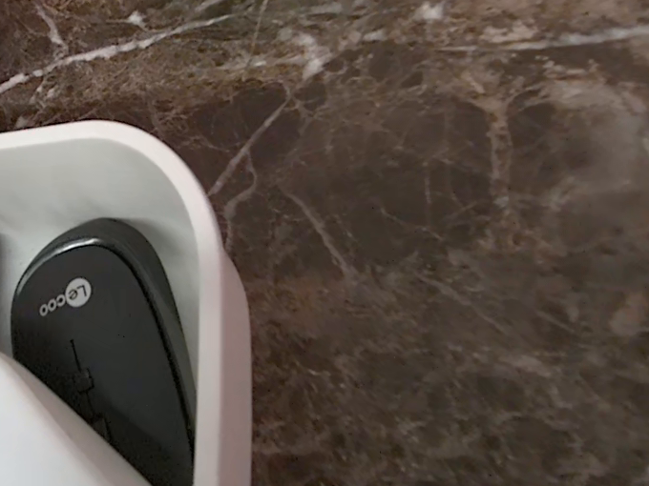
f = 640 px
Q: Depth estimate for the surface at (435, 251), please.
A: Approx. 8.9 inches.
Q: what is distance of the surface at (570, 428) to the camera
A: Approx. 8.1 inches.
Q: From the viewpoint of this shot, is the surface at (487, 397) under 4 inches away?
A: No.
Q: Checking: how far is the surface at (392, 111) from the surface at (250, 35)?
A: Approx. 2.6 inches.
